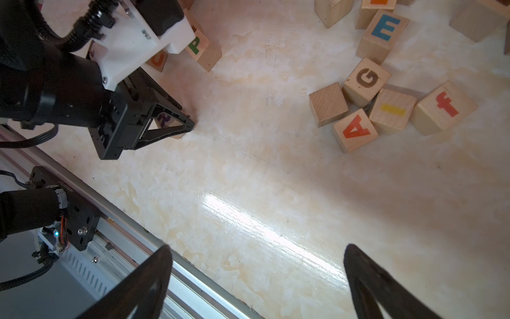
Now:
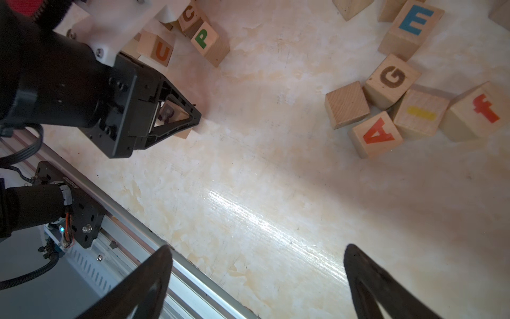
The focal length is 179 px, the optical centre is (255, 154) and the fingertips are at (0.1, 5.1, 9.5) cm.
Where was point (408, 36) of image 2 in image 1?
[379, 41]
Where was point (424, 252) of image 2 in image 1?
[402, 237]
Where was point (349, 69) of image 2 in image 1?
[331, 71]
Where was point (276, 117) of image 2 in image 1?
[265, 117]
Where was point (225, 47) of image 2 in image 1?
[217, 53]
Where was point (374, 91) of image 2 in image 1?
[351, 91]
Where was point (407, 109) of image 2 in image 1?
[381, 107]
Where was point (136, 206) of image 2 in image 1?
[132, 207]
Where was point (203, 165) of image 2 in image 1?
[197, 165]
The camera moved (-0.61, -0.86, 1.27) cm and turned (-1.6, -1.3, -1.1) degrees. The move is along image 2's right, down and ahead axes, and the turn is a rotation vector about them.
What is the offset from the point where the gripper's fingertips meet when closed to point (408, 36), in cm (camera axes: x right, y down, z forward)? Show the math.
Same point in image 1: (379, 41)
Lens distortion: small
With the camera's turn undone = (379, 41) rotated by (1.6, 1.3, 1.1) degrees = (390, 34)
Parallax in x = 390 − 408 = -18 px
Pixels from centre = 390 − 255 = 135 px
Depth = (focal length × move right − pixels from centre × move ahead) ÷ parallax = (179 × (-0.61) − 135 × 1.27) ÷ (-18) = (-109.19 − 171.45) ÷ (-18) = -280.64 ÷ (-18) = 15.6 cm
Right of the camera ≈ 13.4 cm
Down from the camera ≈ -9.7 cm
From the fingertips = (right, down, depth) − fingertips = (13.4, -9.7, 15.6) − (0.1, 5.1, 9.5) = (13.3, -14.8, 6.1) cm
Is that point where the fingertips would close? no
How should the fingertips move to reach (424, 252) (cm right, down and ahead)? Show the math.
Same point in image 1: (402, 237)
Lens distortion: small
With the camera's turn undone = (402, 237) rotated by (1.6, 1.3, 1.1) degrees = (405, 235)
Parallax in x = 405 − 424 = -19 px
Pixels from centre = 405 − 255 = 150 px
Depth = (focal length × move right − pixels from centre × move ahead) ÷ parallax = (179 × (-0.61) − 150 × 1.27) ÷ (-19) = (-109.19 − 190.5) ÷ (-19) = -299.69 ÷ (-19) = 15.8 cm
Right of the camera ≈ 15.0 cm
Down from the camera ≈ 8.1 cm
From the fingertips = (right, down, depth) − fingertips = (15.0, 8.1, 15.8) − (0.1, 5.1, 9.5) = (14.9, 3.0, 6.3) cm
Is that point where the fingertips would close? no
